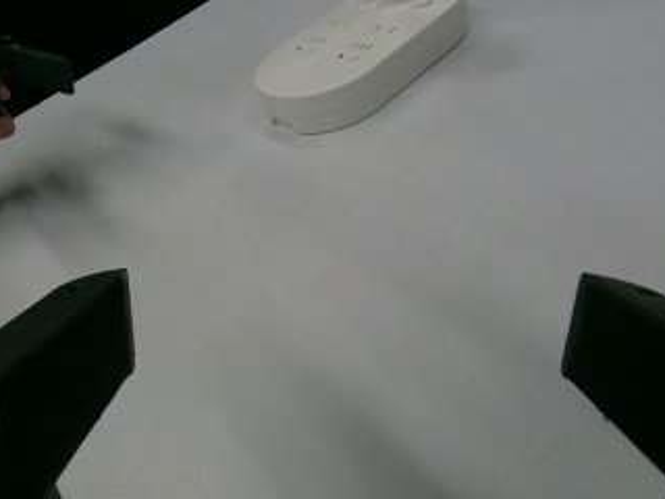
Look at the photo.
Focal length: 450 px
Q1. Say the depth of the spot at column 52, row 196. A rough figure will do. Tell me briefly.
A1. About 345 mm.

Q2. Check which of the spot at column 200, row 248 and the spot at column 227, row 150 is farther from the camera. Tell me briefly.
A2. It's the spot at column 227, row 150.

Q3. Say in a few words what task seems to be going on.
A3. Reaching toward a power strip

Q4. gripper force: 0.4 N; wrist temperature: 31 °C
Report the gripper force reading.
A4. The gripper force is 0.4 N.

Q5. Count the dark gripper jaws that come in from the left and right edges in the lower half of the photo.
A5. There are two dark gripper jaws.

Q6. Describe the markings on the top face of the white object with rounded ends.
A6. It has groups of small, dark, narrow slots.

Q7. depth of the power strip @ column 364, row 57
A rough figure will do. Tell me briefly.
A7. Roughly 295 mm from the viewpoint.

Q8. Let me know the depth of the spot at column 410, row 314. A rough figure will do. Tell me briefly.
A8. It's 198 mm away.

